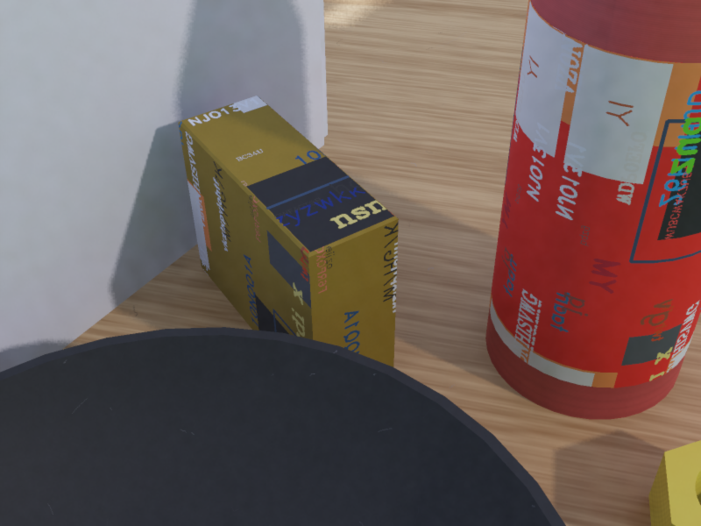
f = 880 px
- Between the box at column 290, row 231 and the point at column 421, row 21, what's the distance?
- 0.273 meters
- Is the point at column 84, row 73 more than 0.3 meters from where the picture was taken? Reply YES or NO.
- NO
- Work out how far the box at column 290, row 231 is from the camera's viewpoint.
- 0.242 meters
- Measure the point at column 648, row 267 to the point at column 333, row 363, straight line.
- 0.087 meters
- Which is closer to where the photo was taken from, the point at column 234, row 202 or the point at column 409, row 201?
- the point at column 234, row 202
- What's the distance to the point at column 421, row 21 from the camera position?
- 0.479 meters
- What depth would a depth sensor at the camera report for the point at column 648, row 267?
- 0.231 meters
